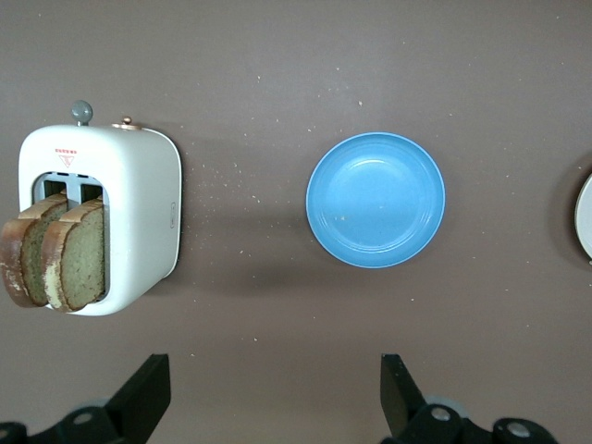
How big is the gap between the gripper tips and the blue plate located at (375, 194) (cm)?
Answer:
Something like 40.2 cm.
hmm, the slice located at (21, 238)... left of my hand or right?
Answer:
Left, that's it.
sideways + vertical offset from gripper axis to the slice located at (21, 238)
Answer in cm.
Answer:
The gripper should go 25.4 cm to the left and 3.5 cm up.
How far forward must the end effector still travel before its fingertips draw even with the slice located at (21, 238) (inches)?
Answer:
About 7.0 in, forward only.
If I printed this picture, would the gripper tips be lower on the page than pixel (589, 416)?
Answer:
No.
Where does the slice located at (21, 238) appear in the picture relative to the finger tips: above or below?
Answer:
In the picture, the slice located at (21, 238) is above the finger tips.
